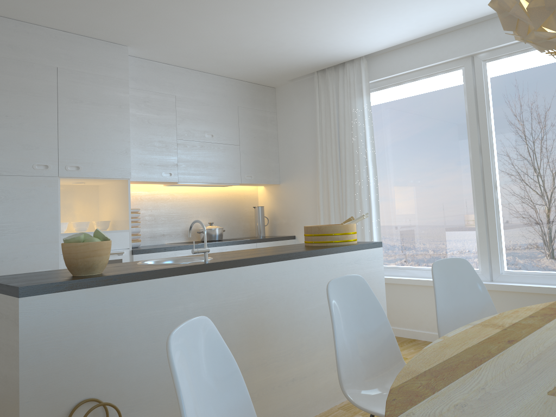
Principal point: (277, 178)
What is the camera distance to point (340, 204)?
4885mm

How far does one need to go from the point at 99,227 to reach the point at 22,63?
1.44m

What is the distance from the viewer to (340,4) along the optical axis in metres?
3.54

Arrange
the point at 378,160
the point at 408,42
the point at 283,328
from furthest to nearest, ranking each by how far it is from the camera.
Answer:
the point at 378,160
the point at 408,42
the point at 283,328

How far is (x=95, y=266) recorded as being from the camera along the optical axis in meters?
2.04

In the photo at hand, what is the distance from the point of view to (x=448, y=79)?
4299 mm

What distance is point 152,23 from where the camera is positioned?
3.72m

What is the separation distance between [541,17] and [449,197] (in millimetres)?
3021

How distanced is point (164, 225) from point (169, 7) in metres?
2.28

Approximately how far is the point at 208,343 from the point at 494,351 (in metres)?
0.84

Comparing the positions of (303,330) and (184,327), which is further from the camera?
(303,330)

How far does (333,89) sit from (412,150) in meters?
1.08

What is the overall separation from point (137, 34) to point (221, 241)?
6.84ft

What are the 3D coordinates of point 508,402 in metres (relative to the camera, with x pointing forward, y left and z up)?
(1.05, -0.50, -0.49)

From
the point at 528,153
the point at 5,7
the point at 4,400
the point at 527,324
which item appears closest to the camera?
the point at 527,324

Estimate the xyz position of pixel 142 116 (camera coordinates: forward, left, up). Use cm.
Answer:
(443, 125, 57)

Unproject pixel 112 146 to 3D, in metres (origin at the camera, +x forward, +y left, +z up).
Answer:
(3.98, 1.37, 0.26)

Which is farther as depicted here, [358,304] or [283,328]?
[283,328]

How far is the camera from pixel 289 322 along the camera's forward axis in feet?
8.90

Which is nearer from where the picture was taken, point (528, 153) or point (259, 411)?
point (259, 411)

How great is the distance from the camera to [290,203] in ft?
18.1

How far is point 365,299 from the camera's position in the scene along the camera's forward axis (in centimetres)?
204

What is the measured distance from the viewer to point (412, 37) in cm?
430
